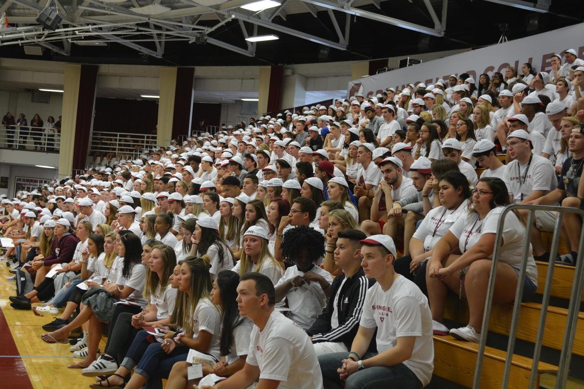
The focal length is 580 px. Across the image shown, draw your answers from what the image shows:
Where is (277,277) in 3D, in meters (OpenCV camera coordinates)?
(-0.11, 0.65, 4.53)

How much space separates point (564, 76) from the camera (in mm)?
9117

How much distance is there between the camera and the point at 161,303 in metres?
5.16

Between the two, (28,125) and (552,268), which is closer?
(552,268)

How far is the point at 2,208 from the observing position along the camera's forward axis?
729 inches

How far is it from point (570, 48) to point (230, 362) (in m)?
8.47

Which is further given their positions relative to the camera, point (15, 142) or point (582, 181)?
point (15, 142)

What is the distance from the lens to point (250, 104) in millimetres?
25922

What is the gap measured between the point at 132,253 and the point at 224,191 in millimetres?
1772

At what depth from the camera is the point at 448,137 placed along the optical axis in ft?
25.2

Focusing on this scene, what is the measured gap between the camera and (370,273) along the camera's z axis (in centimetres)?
327

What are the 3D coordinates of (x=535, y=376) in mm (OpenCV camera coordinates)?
(966, 723, 2293)

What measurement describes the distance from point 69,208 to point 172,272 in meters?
7.64

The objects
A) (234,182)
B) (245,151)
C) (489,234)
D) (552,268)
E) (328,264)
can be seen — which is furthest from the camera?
(245,151)

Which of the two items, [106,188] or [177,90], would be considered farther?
[177,90]

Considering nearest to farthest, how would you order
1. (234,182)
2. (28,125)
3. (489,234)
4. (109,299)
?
(489,234)
(109,299)
(234,182)
(28,125)

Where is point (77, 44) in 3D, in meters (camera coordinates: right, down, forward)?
(-8.57, -6.01, 23.09)

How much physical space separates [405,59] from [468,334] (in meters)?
12.4

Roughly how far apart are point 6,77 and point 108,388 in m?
23.4

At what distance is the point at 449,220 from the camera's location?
13.4 feet

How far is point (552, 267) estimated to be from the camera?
2.32 m

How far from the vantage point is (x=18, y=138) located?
24.2m

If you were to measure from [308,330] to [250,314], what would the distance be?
712 mm
